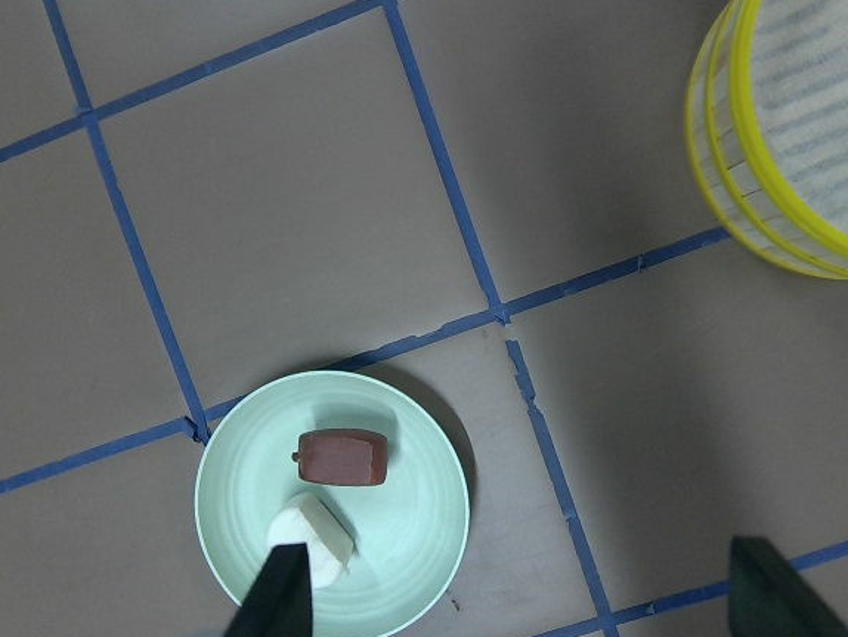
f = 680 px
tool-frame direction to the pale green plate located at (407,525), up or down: down
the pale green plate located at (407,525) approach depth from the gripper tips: 32.6 cm
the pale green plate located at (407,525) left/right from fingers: 5.5 cm left
